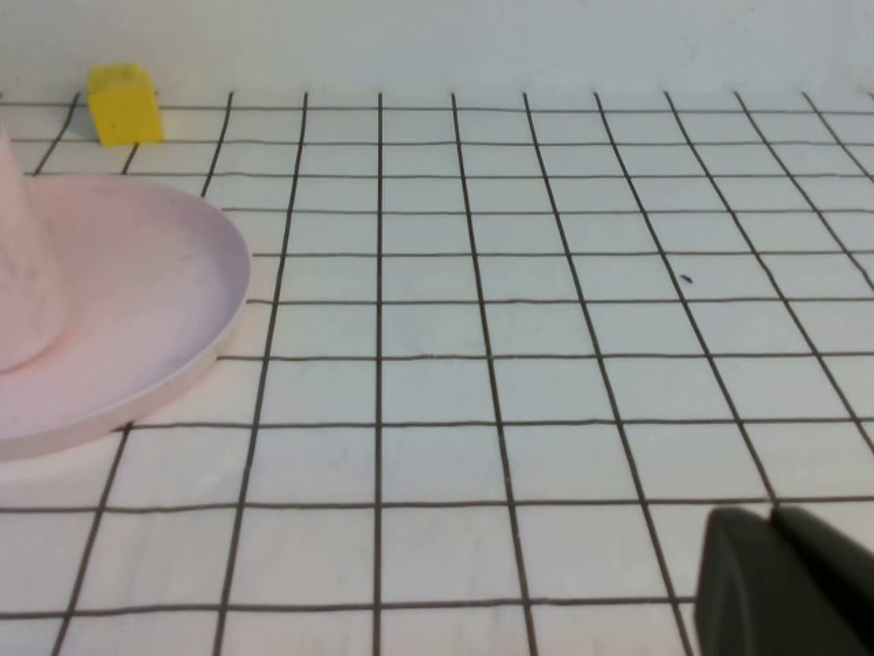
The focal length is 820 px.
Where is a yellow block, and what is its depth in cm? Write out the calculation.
Location: (120, 104)
Edges: (118, 65), (128, 143)
Span in the image = √((128 - 118)² + (143 - 65)²) = 79 px
Physical span ≈ 5.1 cm
Distance = focal length · physical span / span in the image = 820 · 5.1 / 79 = 52.9 cm
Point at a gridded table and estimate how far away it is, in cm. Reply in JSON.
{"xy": [546, 343], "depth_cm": 40.7}
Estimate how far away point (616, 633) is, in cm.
30.2
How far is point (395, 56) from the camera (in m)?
0.58
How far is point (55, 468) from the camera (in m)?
0.34
